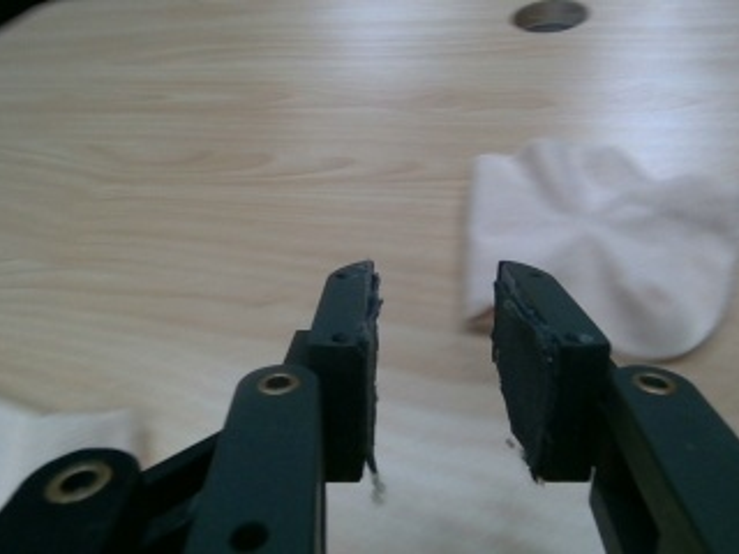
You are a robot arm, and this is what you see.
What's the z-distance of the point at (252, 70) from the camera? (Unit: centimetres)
Depth: 36 centimetres.
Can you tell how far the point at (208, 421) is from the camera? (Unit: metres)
0.18 metres, roughly.
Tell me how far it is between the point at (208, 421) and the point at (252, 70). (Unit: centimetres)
About 27 centimetres, straight-line.
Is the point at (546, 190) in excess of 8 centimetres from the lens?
Yes.
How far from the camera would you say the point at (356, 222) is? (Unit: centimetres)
It's 23 centimetres away.
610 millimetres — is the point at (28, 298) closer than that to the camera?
Yes.
